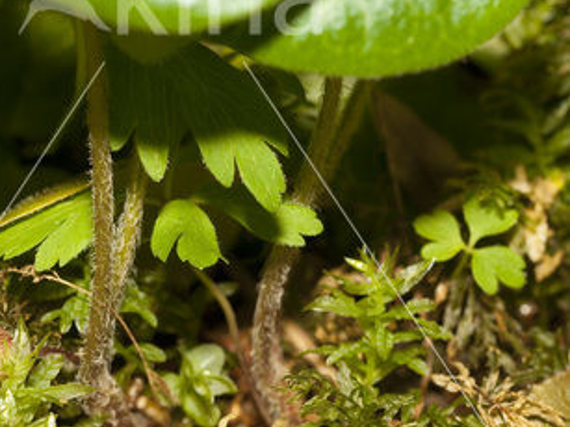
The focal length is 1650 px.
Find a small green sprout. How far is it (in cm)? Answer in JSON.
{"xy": [478, 231], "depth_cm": 21.5}
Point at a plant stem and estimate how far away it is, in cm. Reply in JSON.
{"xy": [103, 227], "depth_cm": 18.5}
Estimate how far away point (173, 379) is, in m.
0.210
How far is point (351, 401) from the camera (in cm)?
19.4
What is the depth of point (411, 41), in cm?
16.3
